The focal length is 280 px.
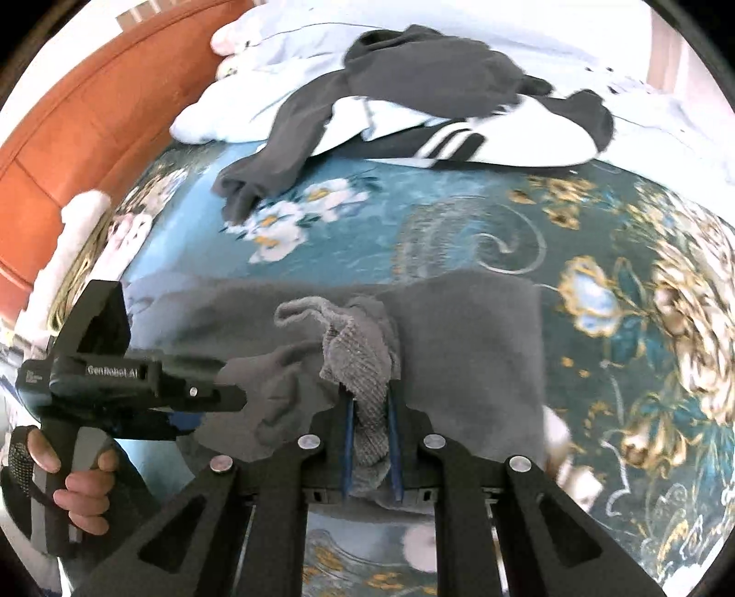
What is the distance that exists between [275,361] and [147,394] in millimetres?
101

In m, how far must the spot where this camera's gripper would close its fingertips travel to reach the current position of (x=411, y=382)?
0.054

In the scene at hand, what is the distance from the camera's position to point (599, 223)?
22.7cm

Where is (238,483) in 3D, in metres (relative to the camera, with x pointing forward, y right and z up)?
(0.064, -0.037, -0.049)

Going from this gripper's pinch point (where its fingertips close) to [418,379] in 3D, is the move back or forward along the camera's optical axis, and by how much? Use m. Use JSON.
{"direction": "forward", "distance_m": 0.045}

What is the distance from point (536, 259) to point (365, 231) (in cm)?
18.0

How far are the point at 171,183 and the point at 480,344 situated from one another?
772 mm

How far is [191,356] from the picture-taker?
248mm

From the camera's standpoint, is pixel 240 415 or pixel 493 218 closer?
pixel 240 415

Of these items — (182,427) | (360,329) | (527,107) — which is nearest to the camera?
(360,329)

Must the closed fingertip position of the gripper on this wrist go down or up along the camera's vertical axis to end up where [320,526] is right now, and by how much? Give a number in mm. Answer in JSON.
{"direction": "down", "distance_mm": 132}

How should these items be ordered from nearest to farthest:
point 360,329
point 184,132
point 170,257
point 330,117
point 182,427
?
point 360,329 < point 182,427 < point 330,117 < point 170,257 < point 184,132

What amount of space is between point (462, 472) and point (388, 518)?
13.1 centimetres

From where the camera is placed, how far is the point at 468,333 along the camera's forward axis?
0.583 ft

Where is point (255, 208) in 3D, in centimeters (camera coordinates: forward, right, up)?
(37.6, -16.5, 15.7)

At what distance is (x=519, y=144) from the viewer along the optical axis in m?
0.241

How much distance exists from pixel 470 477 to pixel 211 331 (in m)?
0.264

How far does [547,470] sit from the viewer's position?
0.154 metres

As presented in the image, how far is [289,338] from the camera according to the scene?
0.746ft

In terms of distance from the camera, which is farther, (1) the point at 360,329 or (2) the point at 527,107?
(2) the point at 527,107

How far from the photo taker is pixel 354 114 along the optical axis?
30.7cm

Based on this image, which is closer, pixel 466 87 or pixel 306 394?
pixel 306 394

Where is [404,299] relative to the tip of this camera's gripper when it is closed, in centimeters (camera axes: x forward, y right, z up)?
(7.2, 2.7, 4.7)

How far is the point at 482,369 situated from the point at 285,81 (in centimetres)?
63.0

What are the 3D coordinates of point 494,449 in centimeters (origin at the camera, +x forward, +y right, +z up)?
(14.5, 7.8, -8.3)

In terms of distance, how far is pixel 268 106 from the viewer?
17.18 inches

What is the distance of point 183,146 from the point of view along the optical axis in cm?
65.1
